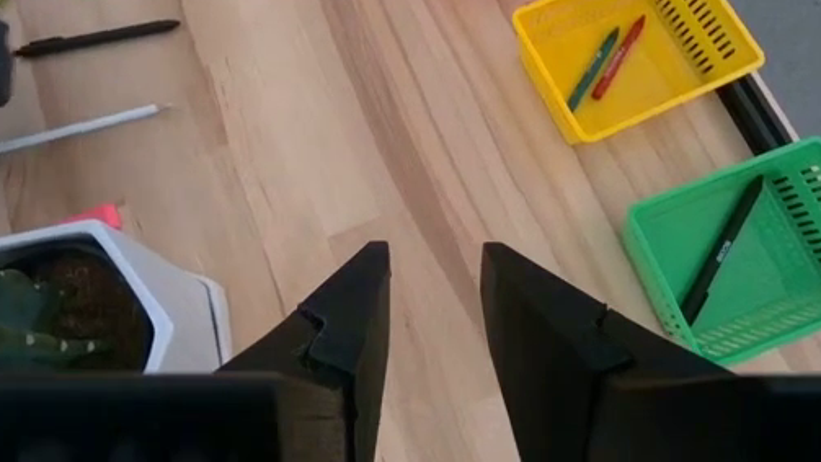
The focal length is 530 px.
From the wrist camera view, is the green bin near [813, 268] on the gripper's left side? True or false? False
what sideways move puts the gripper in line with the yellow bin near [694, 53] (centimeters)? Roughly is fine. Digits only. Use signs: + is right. 24
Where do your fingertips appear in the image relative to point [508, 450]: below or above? Above
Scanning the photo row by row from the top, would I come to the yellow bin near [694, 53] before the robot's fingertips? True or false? True
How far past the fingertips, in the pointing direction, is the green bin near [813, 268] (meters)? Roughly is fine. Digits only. 0.25
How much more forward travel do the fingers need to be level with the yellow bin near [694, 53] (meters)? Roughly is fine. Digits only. 0.34
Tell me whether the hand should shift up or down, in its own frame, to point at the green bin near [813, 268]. down
